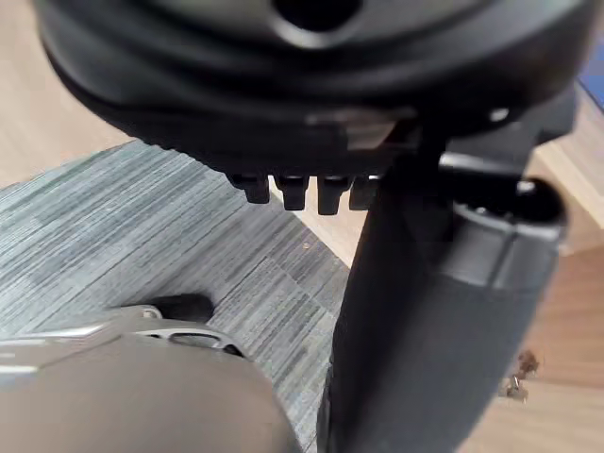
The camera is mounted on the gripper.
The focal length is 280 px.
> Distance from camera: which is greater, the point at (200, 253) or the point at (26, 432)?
the point at (200, 253)
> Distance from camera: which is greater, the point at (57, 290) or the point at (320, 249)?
the point at (320, 249)
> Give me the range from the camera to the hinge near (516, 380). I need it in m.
0.534 m
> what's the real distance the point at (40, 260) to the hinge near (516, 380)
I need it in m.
0.885 m
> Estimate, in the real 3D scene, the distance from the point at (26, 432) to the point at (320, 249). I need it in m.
0.578 m
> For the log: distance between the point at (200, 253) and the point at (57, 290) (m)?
0.233 m
